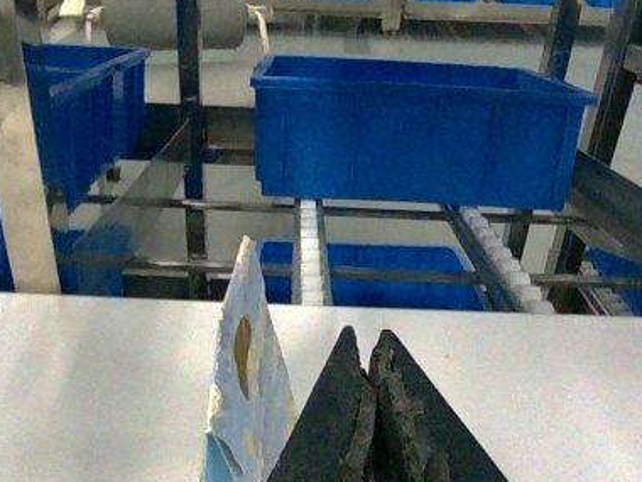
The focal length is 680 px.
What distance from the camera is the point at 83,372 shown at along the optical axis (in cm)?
47.8

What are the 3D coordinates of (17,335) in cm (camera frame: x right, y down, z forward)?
(-22.5, 7.0, 50.4)

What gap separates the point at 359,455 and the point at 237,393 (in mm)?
196

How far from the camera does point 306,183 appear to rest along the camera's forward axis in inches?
37.13

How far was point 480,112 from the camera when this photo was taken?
89.3cm

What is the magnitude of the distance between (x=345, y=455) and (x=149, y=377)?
42.7 centimetres

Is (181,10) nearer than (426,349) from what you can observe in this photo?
No

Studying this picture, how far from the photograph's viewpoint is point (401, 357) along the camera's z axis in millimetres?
92

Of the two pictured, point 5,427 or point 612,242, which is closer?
point 5,427

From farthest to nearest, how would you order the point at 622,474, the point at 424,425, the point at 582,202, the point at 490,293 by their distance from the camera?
the point at 582,202, the point at 490,293, the point at 622,474, the point at 424,425

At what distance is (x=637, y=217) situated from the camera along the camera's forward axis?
91.7 centimetres

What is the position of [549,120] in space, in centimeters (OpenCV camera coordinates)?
(30.6, -16.0, 89.8)

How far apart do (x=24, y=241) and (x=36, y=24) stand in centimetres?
16.2

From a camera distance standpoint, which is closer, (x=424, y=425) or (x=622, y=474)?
(x=424, y=425)

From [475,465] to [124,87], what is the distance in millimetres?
1042

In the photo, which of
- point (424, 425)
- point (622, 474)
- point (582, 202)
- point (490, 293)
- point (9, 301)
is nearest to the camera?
point (424, 425)

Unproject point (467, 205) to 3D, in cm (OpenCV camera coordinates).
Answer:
(20.6, -5.1, 95.6)

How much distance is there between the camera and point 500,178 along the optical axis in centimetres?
93.5

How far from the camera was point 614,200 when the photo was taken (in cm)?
97.2

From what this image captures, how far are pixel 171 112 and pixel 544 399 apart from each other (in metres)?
0.881

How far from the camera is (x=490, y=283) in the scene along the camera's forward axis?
0.804 metres

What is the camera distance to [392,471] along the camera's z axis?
0.086 meters

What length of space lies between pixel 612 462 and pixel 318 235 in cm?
48.2
